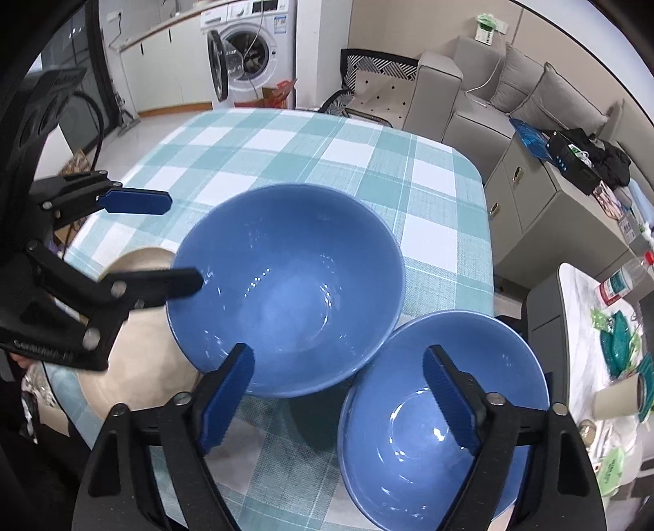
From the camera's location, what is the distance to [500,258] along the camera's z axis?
63.6cm

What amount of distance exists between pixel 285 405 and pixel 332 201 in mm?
181

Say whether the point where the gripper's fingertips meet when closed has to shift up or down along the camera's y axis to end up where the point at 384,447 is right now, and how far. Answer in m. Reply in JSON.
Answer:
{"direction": "down", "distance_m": 0.092}

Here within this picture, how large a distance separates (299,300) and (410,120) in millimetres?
1056

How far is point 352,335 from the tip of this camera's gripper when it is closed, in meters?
0.05

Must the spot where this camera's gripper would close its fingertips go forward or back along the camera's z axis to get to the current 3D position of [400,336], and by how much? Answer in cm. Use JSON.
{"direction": "forward", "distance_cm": 2.5}

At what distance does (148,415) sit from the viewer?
58 mm

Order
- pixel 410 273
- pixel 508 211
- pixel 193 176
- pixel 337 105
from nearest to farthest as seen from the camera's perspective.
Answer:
pixel 410 273 < pixel 193 176 < pixel 508 211 < pixel 337 105

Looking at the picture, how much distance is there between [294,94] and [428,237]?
137.2 centimetres

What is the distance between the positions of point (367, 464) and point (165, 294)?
15.7 centimetres

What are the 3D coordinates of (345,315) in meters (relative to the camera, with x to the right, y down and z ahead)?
(0.005, 0.026, 0.197)

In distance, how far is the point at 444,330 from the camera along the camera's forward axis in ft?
0.55

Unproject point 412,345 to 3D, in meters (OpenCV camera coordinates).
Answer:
(0.050, 0.044, 0.165)

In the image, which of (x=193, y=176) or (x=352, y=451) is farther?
(x=193, y=176)

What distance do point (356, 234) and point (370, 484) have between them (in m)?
0.18

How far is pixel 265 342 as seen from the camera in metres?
0.20

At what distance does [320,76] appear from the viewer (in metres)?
1.04

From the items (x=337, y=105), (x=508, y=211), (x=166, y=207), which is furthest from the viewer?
(x=337, y=105)

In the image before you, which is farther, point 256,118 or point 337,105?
point 337,105

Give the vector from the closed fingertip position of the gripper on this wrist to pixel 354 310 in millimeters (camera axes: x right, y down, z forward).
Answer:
(10, -15, 61)

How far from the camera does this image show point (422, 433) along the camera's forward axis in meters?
0.18

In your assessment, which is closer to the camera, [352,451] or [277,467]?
[352,451]

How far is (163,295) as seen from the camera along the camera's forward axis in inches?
3.75

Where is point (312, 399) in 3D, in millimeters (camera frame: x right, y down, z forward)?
(-24, 104, 205)

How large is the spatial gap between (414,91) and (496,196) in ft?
1.77

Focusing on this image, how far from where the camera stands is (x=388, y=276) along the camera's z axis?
0.17m

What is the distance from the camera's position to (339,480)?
0.17m
